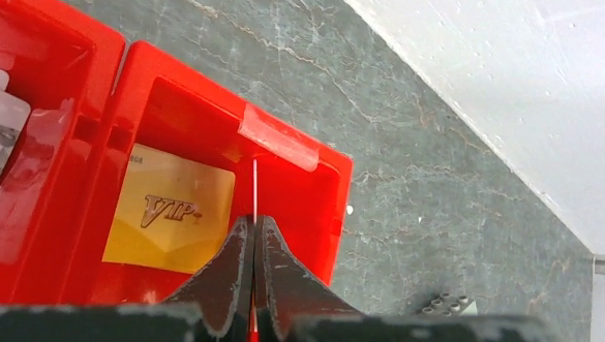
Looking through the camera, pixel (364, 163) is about 357 millimeters away.
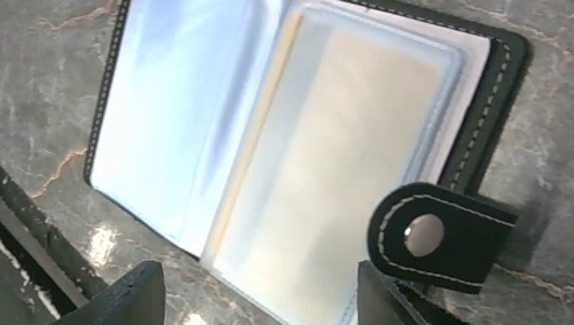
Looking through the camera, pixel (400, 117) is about 159 millimeters away.
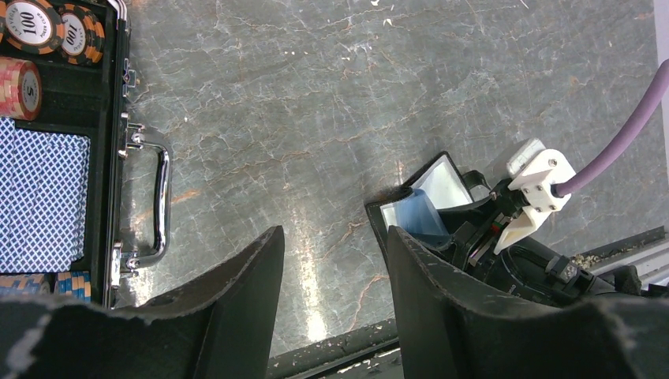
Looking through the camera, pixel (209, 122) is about 305 millimeters away.
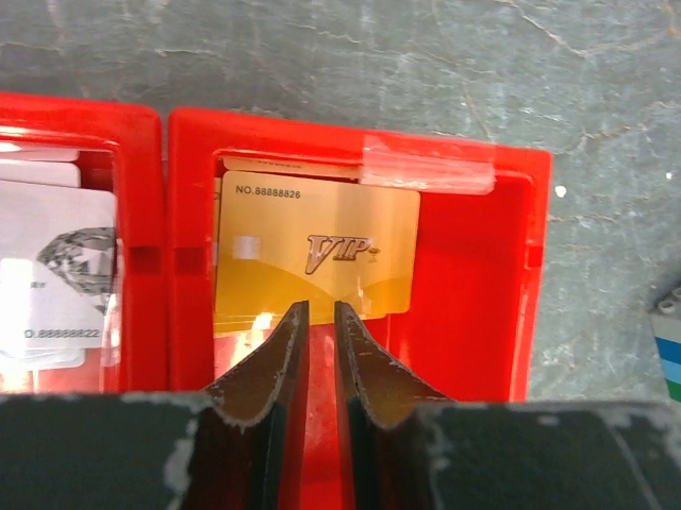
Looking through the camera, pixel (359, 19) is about 200 millimeters away.
